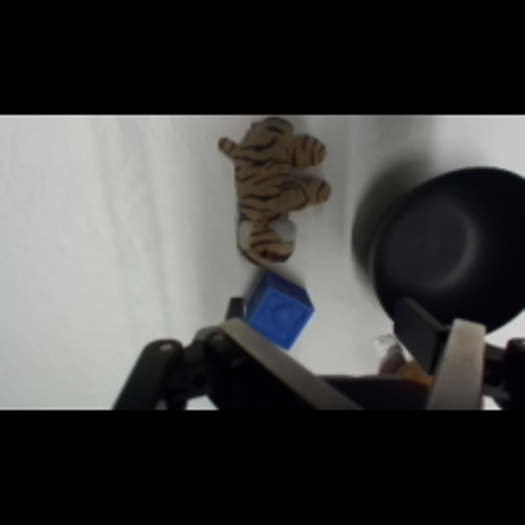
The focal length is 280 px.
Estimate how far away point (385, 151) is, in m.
0.300
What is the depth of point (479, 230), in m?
0.315
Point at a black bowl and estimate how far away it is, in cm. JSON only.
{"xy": [458, 251], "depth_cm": 32.7}
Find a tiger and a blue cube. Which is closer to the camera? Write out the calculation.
Tiger: at (273, 188), depth: about 24.7 cm
Blue cube: at (280, 310), depth: about 28.8 cm
Compare the depths: 24.7 < 28.8
Closer: tiger
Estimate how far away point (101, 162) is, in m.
0.295
